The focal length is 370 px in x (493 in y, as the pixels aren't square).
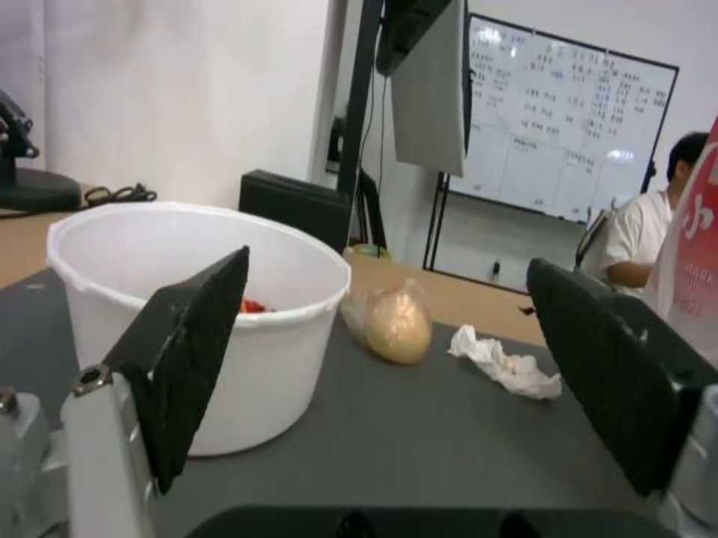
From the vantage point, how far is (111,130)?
750mm

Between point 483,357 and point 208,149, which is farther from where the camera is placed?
point 208,149

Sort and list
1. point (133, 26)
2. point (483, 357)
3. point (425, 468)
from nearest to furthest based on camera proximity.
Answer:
point (425, 468) → point (483, 357) → point (133, 26)

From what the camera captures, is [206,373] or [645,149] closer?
[206,373]

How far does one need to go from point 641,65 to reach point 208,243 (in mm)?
3517

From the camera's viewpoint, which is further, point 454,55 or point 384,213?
point 384,213

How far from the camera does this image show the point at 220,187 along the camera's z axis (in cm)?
78.0

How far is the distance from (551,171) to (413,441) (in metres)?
3.086

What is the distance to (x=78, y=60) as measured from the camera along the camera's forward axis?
722 mm

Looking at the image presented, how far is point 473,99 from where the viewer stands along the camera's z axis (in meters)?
2.728

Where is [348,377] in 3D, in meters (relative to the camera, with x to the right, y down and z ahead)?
(-0.010, 0.084, 0.379)

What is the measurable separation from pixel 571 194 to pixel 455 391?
309.1 cm

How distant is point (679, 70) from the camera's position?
2.801m

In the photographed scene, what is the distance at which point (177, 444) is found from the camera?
0.277 ft

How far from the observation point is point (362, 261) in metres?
0.767

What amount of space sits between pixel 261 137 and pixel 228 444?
600 millimetres

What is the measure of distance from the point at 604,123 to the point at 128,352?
351.5 centimetres

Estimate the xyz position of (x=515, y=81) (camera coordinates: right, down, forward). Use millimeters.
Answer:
(1177, -1064, 2705)

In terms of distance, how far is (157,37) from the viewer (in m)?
0.720

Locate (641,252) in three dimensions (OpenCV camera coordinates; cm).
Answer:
(148.6, -7.2, 189.2)

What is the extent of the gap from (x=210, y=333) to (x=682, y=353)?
0.113 meters

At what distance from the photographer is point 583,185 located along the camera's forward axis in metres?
2.962

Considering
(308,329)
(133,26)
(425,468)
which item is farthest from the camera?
(133,26)
